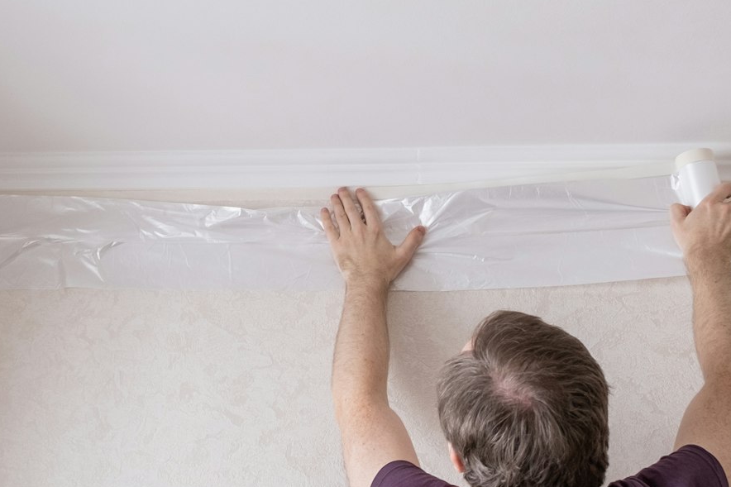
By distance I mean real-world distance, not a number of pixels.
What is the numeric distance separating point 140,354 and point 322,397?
0.30m

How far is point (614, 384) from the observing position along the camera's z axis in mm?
1615

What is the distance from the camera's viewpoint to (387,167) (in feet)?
5.88

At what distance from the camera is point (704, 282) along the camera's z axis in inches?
60.9

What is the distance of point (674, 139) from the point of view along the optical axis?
1722mm

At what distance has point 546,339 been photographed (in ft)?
4.06

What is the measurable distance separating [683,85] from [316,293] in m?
0.67

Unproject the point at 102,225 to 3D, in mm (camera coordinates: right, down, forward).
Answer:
(-423, -26, 1834)

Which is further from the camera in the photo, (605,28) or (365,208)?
(365,208)

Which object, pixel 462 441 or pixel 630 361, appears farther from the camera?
pixel 630 361

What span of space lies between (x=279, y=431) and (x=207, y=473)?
13 centimetres

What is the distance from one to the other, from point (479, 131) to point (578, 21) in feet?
1.06

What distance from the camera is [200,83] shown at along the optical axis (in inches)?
65.6

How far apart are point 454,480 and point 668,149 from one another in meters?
0.66

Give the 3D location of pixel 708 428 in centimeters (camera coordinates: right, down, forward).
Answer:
(45, 24, 132)

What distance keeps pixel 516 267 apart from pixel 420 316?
0.57 ft

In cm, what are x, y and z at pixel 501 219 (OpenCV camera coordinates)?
(22, -4, 172)

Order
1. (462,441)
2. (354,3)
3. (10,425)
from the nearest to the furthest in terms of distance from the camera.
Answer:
(462,441)
(354,3)
(10,425)

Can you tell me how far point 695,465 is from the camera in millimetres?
1201

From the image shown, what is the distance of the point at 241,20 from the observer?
1.53 metres

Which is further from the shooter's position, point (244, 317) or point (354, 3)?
point (244, 317)

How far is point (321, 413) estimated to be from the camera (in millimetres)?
1671

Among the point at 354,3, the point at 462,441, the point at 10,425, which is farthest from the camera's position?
the point at 10,425
